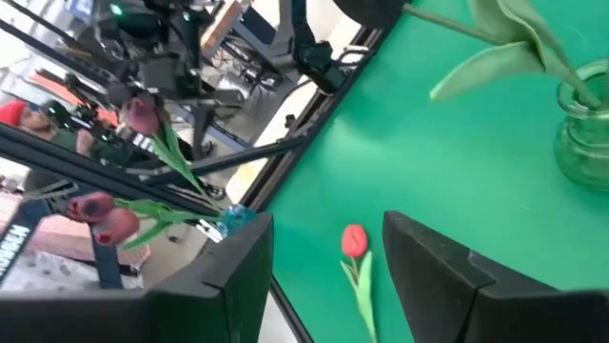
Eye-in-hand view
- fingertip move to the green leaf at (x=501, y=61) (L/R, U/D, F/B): right 9.7 centimeters / up 5.2 centimeters / forward 8.1 centimeters
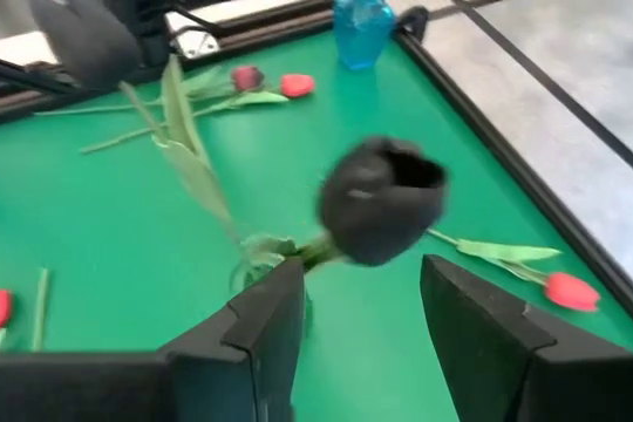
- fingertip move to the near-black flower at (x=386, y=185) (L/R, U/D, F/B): right 0.6 centimeters / up 2.6 centimeters / forward 0.1 centimeters
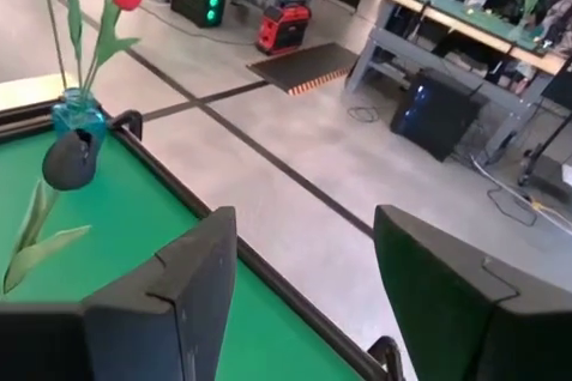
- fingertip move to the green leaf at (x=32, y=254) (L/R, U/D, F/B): left 17.7 centimeters / down 10.4 centimeters / forward 14.1 centimeters
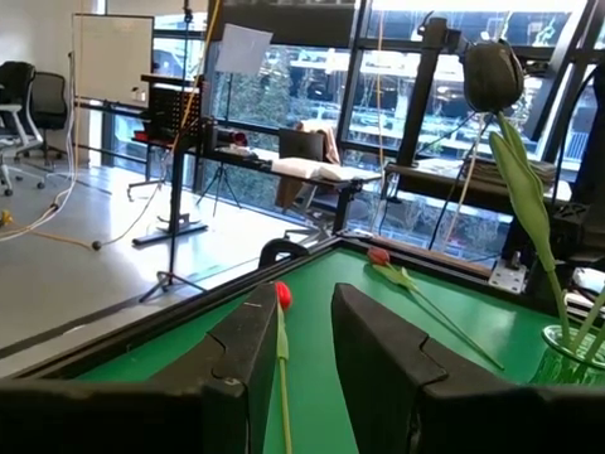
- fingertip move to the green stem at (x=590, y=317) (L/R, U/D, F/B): right 21.6 centimeters / down 9.9 centimeters / forward 15.1 centimeters
